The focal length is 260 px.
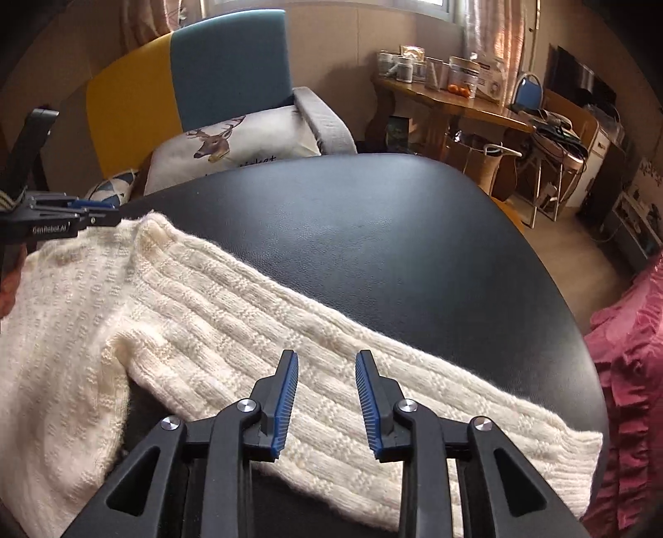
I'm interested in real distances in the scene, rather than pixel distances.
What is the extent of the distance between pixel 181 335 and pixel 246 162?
0.52 m

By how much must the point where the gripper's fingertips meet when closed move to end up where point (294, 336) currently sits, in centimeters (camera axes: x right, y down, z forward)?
(-2.2, -0.3, 4.4)

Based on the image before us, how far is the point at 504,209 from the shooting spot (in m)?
0.78

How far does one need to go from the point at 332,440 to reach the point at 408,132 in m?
1.19

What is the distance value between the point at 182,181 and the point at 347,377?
2.030 feet

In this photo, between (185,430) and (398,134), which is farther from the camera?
(398,134)

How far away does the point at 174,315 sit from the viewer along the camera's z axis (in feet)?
0.57

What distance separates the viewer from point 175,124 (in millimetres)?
594

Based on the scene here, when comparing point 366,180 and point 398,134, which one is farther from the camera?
point 398,134

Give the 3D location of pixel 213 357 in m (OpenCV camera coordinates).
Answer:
(-0.076, 0.047, 0.158)

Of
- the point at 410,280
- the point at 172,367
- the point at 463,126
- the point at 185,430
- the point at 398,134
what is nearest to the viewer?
the point at 185,430

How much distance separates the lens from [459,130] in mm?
763

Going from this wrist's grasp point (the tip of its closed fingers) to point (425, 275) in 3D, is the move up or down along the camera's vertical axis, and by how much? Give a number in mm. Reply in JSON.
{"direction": "up", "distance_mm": 48}

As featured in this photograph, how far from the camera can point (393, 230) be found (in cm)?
24.0

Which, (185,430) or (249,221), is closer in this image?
(185,430)

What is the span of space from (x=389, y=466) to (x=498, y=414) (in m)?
0.09

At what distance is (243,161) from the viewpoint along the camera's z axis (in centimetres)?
54.3

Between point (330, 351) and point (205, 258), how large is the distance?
0.452 ft

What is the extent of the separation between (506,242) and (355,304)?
19.9 centimetres

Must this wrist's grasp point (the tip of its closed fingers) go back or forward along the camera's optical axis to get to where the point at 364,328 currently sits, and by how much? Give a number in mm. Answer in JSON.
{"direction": "forward", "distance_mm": 49}

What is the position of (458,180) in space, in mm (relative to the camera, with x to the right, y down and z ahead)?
(187, -153, 304)

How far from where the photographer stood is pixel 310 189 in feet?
0.93

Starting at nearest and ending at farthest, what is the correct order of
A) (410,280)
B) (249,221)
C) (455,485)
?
(455,485) → (410,280) → (249,221)

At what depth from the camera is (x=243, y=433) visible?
68 millimetres

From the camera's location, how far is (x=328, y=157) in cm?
33.1

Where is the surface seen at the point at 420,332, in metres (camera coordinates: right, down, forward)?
(0.070, 0.032, 0.179)

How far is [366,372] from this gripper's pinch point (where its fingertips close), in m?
0.03
